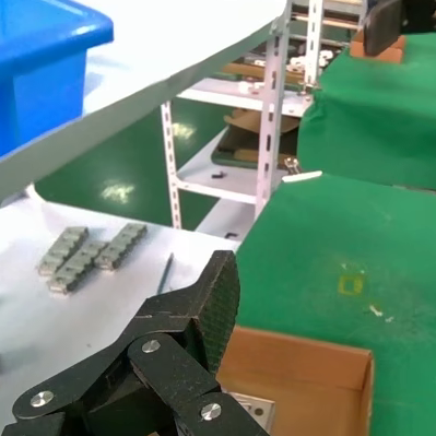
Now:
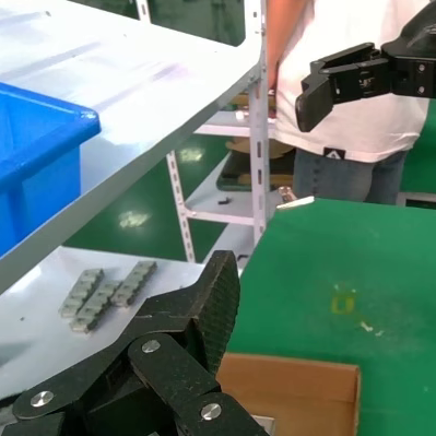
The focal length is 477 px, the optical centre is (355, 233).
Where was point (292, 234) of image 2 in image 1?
[297, 207]
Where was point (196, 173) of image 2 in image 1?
[186, 148]
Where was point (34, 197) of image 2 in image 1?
[27, 103]
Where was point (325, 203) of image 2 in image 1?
[333, 180]
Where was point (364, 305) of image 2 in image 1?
[373, 288]
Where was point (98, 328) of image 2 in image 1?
[79, 290]
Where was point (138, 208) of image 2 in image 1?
[124, 176]
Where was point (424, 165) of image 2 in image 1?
[432, 155]
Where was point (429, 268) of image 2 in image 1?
out of view
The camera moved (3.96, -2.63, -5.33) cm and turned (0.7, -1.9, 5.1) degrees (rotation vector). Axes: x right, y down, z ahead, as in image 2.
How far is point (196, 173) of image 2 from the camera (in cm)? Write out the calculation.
Same point in image 1: (186, 148)
Lens distortion: small
Corrected for the turn = (186, 148) rotated by (-0.7, 1.9, -5.1) degrees = (197, 169)
Parallax in y = 169 - 173 = -4 px, too small to triangulate
Depth ≈ 272.0 cm
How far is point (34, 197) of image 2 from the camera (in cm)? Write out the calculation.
Same point in image 1: (27, 103)
Lens distortion: small
Corrected for the turn = (27, 103) rotated by (-0.7, 1.9, -5.1) degrees = (41, 140)
Parallax in y = 140 - 197 = -57 px
Pixels from centre = 140 - 233 = -93 px
Depth = (focal length · move down - pixels from centre · move ahead) / parallax = (477 · (-2.63) - (-93) · (-5.33)) / (-57) = (-1254.51 - 495.69) / (-57) = -1750.2 / (-57) = 30.7 cm
